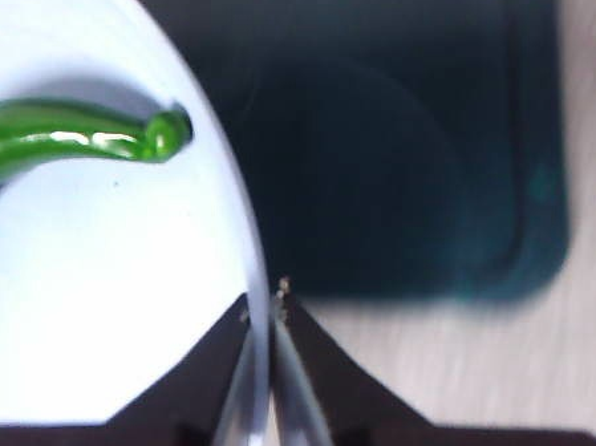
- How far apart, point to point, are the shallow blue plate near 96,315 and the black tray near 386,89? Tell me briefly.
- I'd say 12 cm.
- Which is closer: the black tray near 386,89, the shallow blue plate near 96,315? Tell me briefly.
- The shallow blue plate is closer to the camera.
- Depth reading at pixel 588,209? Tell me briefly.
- Its depth is about 18 cm.
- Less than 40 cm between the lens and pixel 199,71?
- Yes
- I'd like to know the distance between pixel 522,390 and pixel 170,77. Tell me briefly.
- About 15 cm apart.
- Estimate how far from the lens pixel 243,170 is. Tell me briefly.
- That's 23 cm.
